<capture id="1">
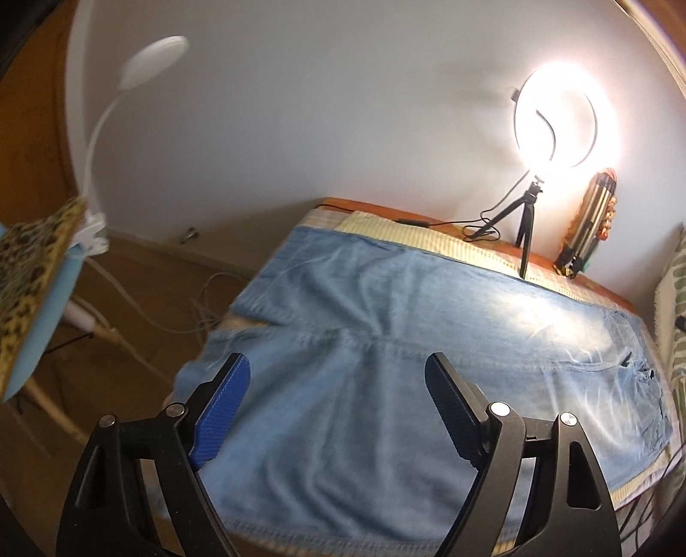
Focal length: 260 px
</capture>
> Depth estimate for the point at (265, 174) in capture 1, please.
61.7 centimetres.
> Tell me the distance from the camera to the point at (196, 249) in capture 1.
86.4 centimetres.
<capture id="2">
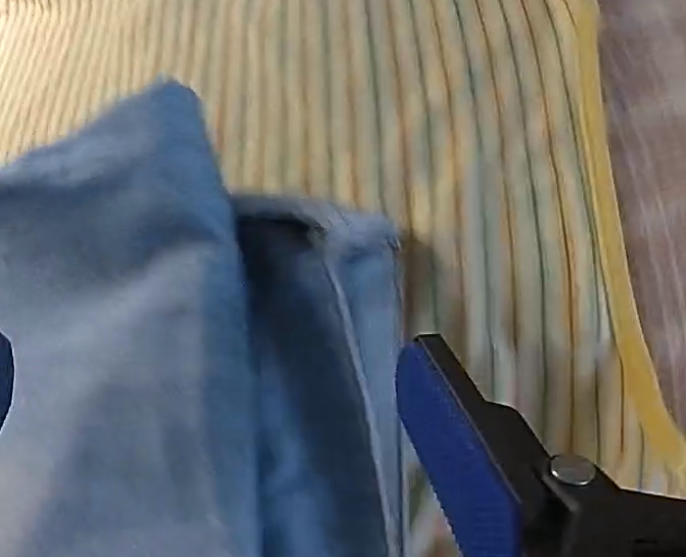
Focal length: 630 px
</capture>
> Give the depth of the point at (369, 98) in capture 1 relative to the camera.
44.4 centimetres.
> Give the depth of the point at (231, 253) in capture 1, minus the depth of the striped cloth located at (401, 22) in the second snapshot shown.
59.2 centimetres.
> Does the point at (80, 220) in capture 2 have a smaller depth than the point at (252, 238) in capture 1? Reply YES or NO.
YES.
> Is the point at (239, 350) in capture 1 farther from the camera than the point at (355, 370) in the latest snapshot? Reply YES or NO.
YES.
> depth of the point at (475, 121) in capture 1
41.3 centimetres.
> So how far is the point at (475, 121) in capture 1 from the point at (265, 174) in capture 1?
51.3 centimetres.
